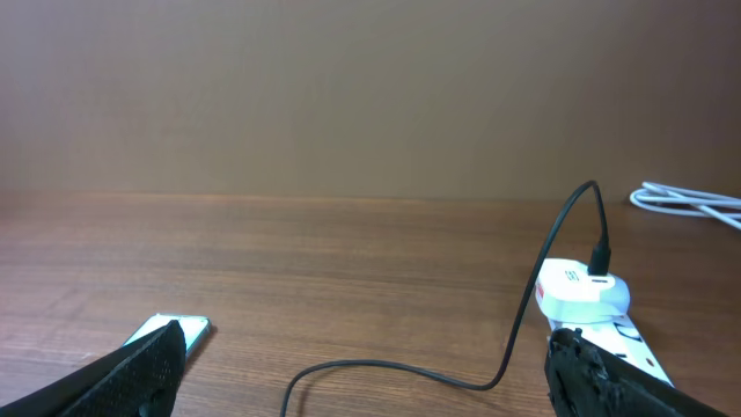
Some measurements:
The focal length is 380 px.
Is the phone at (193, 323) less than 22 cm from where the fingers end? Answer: no
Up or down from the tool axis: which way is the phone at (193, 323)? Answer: down
